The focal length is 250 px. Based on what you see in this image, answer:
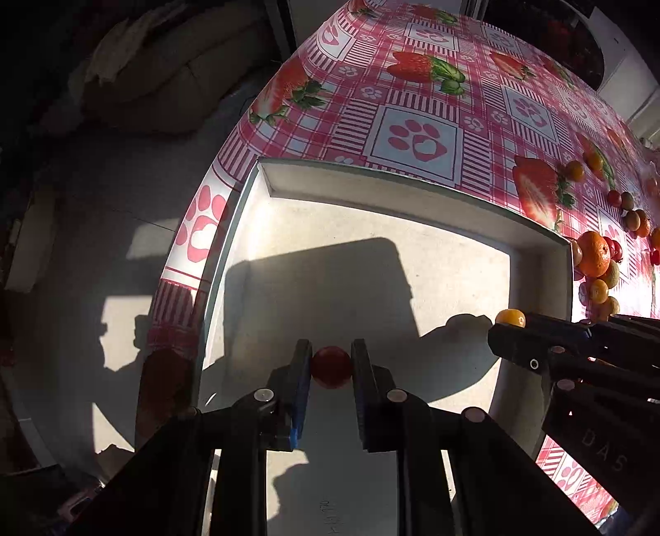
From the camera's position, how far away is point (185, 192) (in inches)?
32.75

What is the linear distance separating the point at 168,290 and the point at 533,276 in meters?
0.243

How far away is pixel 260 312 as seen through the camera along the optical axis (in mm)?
153

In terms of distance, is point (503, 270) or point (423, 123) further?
point (423, 123)

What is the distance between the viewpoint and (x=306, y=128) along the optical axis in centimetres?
17.6

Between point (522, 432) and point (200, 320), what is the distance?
0.235 metres

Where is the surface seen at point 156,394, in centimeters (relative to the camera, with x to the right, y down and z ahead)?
(-10.6, 6.9, 11.6)

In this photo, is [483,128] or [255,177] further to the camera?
[483,128]

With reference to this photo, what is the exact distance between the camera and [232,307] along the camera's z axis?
0.143 m

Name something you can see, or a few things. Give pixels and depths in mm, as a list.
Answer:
- white tray [396, 182]: 130 mm
- red cherry tomato [331, 368]: 115 mm
- yellow tomato [510, 318]: 115 mm

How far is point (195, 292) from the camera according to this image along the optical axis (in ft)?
0.467

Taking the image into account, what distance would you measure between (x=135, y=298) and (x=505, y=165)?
1.115m

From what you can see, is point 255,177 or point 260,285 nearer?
point 255,177

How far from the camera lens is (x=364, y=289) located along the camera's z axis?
151 mm

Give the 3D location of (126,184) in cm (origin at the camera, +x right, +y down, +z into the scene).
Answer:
(-100.0, -46.7, 87.2)

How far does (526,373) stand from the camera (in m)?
0.133

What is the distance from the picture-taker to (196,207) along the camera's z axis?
0.127 metres

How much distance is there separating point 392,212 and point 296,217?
0.063m
